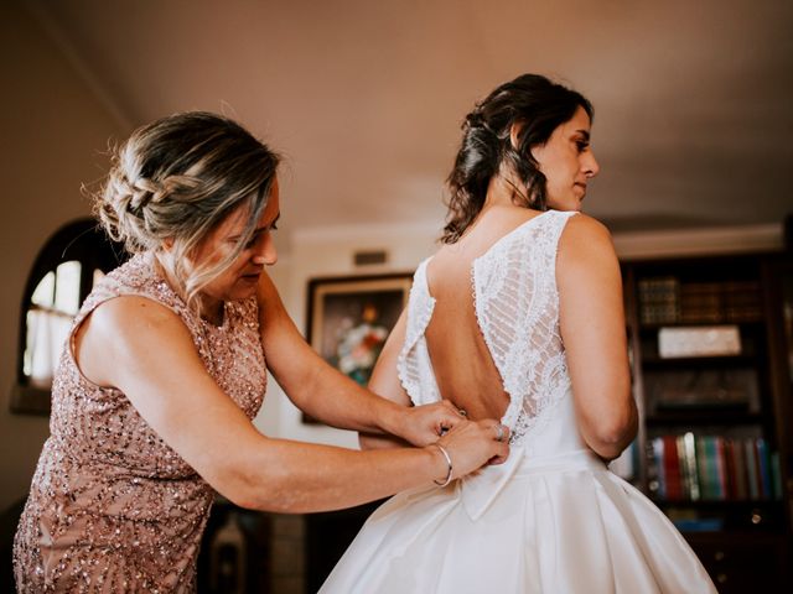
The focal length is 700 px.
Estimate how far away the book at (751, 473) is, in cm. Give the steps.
Edge pixels: (748, 438), (754, 500)
True span ≈ 38.4 cm
Span in pixels = sqrt((754 - 748)^2 + (500 - 438)^2) = 62 px
Depth = focal length * true span / span in pixels = 700 * 38.4 / 62 = 433.5 cm
